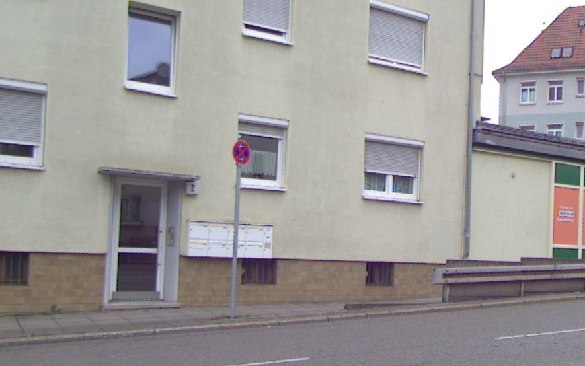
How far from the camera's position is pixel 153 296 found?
12.8 metres

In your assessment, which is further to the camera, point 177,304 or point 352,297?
point 352,297

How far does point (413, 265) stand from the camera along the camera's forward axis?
15.1 meters

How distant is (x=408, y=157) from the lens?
604 inches

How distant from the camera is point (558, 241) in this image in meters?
17.3

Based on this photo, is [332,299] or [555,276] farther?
[555,276]

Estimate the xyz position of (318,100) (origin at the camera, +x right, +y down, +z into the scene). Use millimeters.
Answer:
(575, -1674, 14199)

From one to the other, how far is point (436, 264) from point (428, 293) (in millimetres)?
2220

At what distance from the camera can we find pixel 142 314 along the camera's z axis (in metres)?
11.0

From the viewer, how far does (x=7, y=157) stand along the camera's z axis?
11.7 m

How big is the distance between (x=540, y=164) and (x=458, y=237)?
11.3 feet

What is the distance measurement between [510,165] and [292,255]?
664cm

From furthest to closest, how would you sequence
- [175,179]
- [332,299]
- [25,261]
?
[332,299] → [175,179] → [25,261]

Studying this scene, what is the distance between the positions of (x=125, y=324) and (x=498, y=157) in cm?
1044

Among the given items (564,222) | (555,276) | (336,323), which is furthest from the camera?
(564,222)

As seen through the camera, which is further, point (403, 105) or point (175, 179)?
point (403, 105)

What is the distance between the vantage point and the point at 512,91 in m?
52.4

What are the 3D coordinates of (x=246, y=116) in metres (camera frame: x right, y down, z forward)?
(-0.88, -1.27, 13.58)

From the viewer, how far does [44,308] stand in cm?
1154

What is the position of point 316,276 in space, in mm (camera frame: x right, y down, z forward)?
(527, 1897, 14021)

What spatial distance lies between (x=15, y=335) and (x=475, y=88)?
11.5 m

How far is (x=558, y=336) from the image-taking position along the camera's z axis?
870 cm

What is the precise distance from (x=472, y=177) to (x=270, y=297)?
6.04 m
